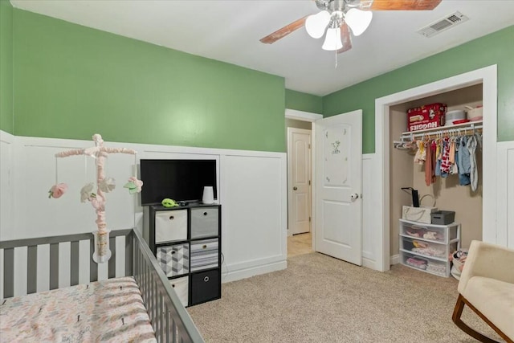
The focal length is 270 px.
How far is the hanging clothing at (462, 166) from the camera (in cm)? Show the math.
Edges: (462, 146), (465, 185)
True size ~ 41.1 cm
Size in the image = sqrt((465 - 462)**2 + (185 - 146)**2) = 39 px
Distance = focal length * true size / size in the image = 270 * 41.1 / 39 = 284.5 cm
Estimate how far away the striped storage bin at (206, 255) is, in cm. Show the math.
Edges: (204, 239), (204, 269)
True size ~ 26.6 cm
Size in the image = 269 - 239 = 30 px
Distance = focal length * true size / size in the image = 270 * 26.6 / 30 = 239.4 cm
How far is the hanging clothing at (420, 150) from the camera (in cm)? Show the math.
Edges: (422, 140), (419, 164)
True size ~ 28.4 cm
Size in the image = sqrt((422 - 419)**2 + (164 - 140)**2) = 24 px
Distance = focal length * true size / size in the image = 270 * 28.4 / 24 = 319.5 cm
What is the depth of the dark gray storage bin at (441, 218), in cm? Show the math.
Edges: (430, 217), (455, 217)
True size ~ 28.2 cm
Size in the image = 455 - 430 = 25 px
Distance = focal length * true size / size in the image = 270 * 28.2 / 25 = 304.6 cm
